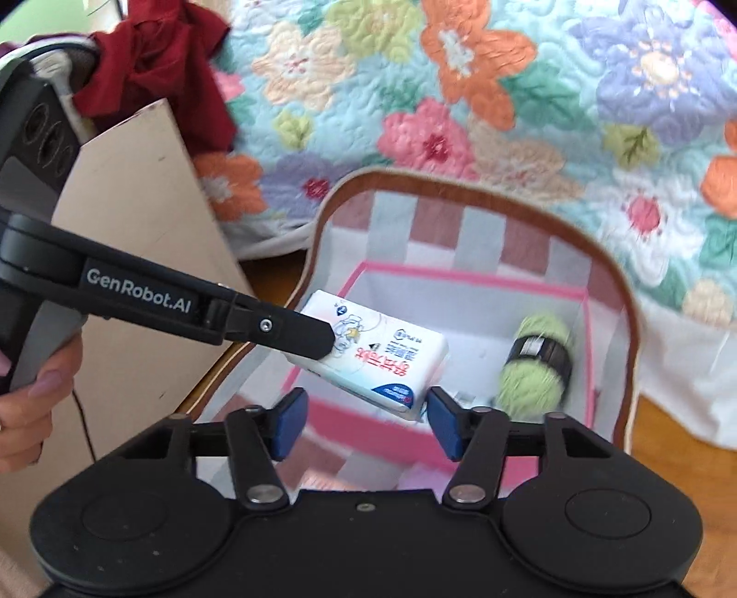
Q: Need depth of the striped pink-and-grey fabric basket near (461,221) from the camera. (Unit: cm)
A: 46.0 cm
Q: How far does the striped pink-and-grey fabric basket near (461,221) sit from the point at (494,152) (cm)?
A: 12.2 cm
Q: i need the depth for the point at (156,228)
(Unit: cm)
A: 37.9 cm
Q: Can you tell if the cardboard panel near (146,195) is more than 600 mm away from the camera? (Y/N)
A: N
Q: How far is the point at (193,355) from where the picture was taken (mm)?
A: 481 mm
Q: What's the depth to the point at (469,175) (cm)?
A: 43.9 cm
